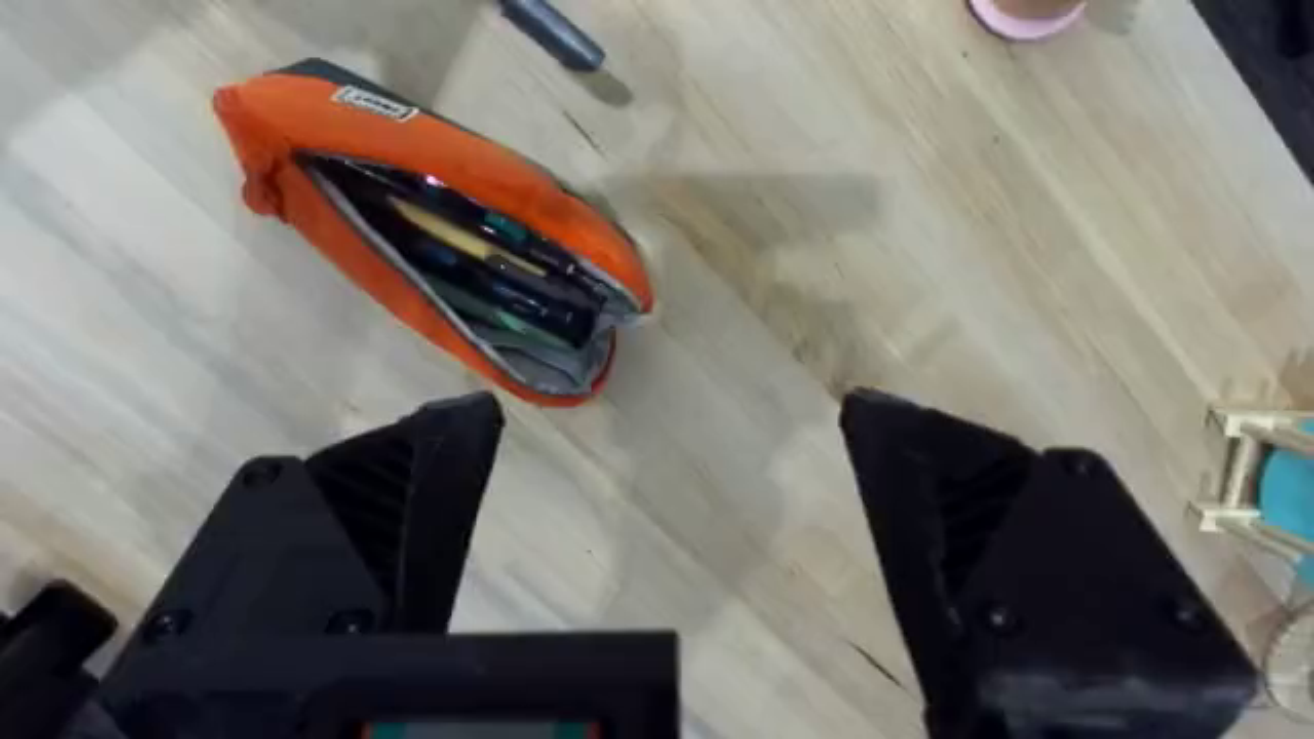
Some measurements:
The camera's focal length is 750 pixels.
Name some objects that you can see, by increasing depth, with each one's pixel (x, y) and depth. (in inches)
- orange pencil case: [473, 245]; 15.6 in
- small wooden chair: [1251, 436]; 19.2 in

